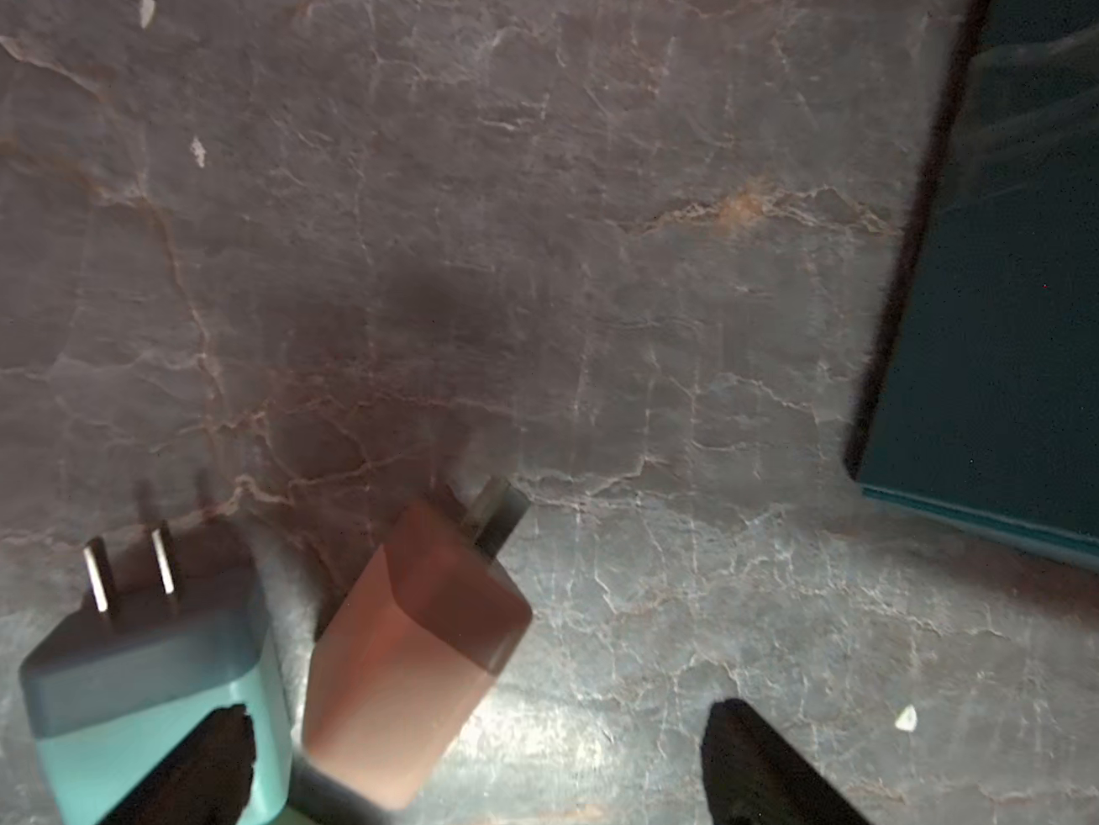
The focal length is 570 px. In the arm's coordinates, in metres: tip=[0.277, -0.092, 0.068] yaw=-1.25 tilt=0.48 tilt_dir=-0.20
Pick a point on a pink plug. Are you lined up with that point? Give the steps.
Pink plug: pixel (415, 652)
Going straight down, the gripper lands at: (459, 685)
Offset right in the picture: about -0.008 m
Offset up in the picture: about 0.007 m
Picture right, in the arm's axes = (cos(yaw), sin(yaw)) = (cos(-1.25), sin(-1.25)) = (0.315, -0.949)
Picture up, in the arm's axes = (-sin(yaw), cos(yaw)) = (0.949, 0.315)
Move = offset right * picture right + offset up * picture up = -0.008 * (0.315, -0.949) + 0.007 * (0.949, 0.315) = (0.004, 0.010) m
Target = tip + move = (0.277, -0.092) + (0.004, 0.010) = (0.281, -0.082) m
Length of the move = sqrt(0.004^2 + 0.010^2) = 0.011 m
Lined up (within 0.02 m)? 0.011 < 0.02, so yes
